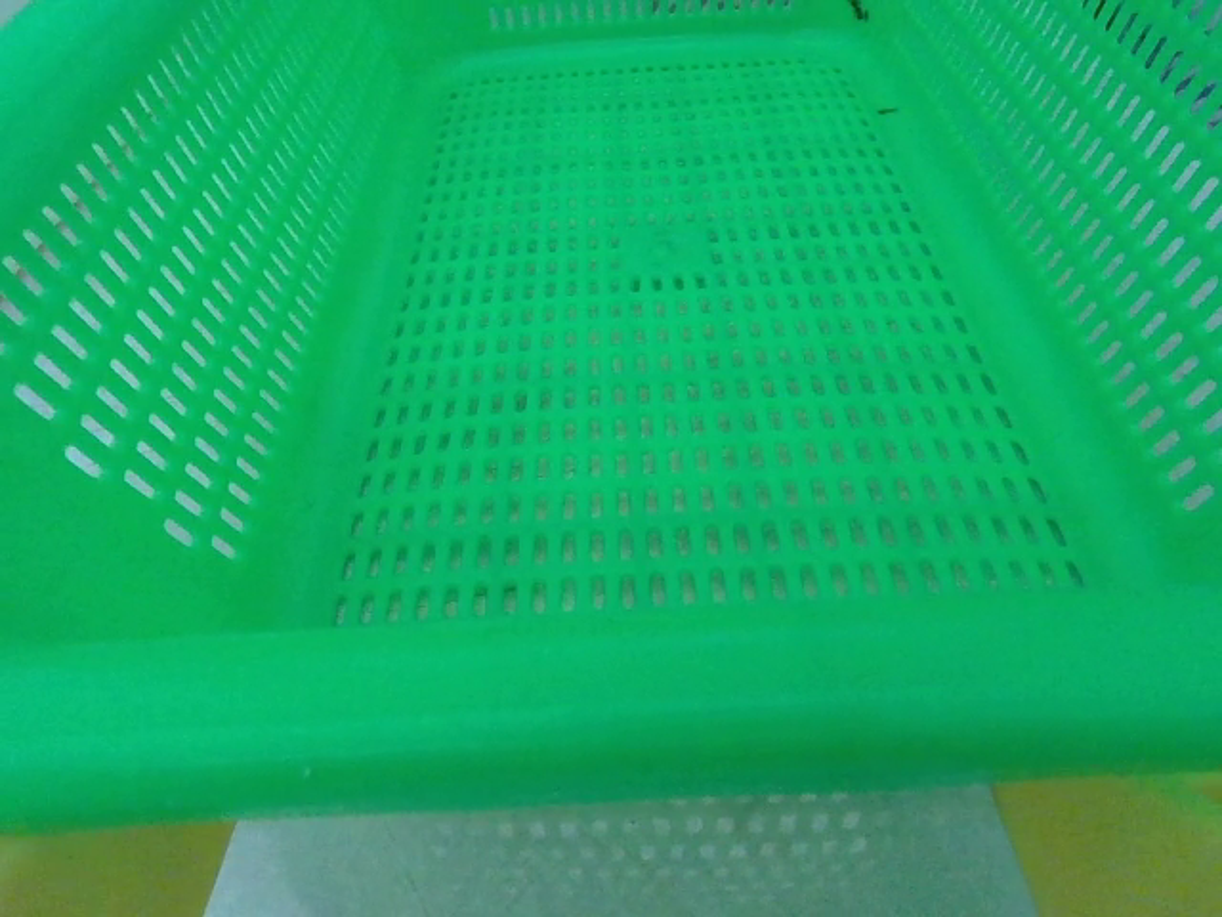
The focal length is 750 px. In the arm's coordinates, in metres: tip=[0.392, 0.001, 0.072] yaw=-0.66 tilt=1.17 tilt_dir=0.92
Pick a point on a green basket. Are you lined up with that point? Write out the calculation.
Green basket: pixel (554, 400)
Spot straight below the gripper: (627, 862)
Gap right in the image ≈ -0.017 m
Gap up in the image ≈ 0.115 m
Image right, in the arm's axes = (cos(yaw), sin(yaw)) = (cos(-0.66), sin(-0.66)) = (0.790, -0.613)
Image up, in the arm's axes = (-sin(yaw), cos(yaw)) = (0.613, 0.790)
Move = gap right × image right + gap up × image up = -0.017 × (0.790, -0.613) + 0.115 × (0.613, 0.790) = (0.057, 0.101) m
New position = tip + move = (0.392, 0.001) + (0.057, 0.101) = (0.449, 0.102) m
Distance to move = √(0.057² + 0.101²) = 0.116 m
Lined up (within 0.02 m)? 0.116 ≥ 0.02, so no
